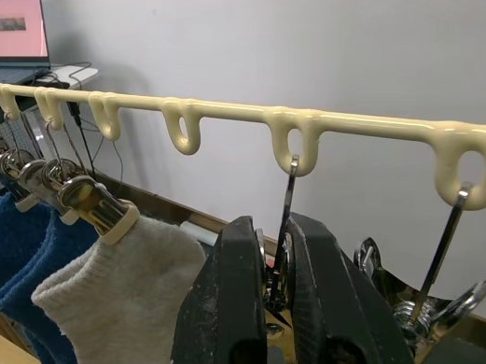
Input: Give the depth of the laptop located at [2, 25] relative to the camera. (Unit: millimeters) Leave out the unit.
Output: 1037
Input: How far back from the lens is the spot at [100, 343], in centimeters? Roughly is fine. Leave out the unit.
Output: 16
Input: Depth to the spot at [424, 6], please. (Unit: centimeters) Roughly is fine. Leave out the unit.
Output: 62
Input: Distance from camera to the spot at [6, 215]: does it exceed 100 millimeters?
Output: Yes.
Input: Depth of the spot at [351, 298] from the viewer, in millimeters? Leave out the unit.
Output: 67
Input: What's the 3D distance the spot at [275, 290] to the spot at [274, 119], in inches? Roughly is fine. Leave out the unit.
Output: 2
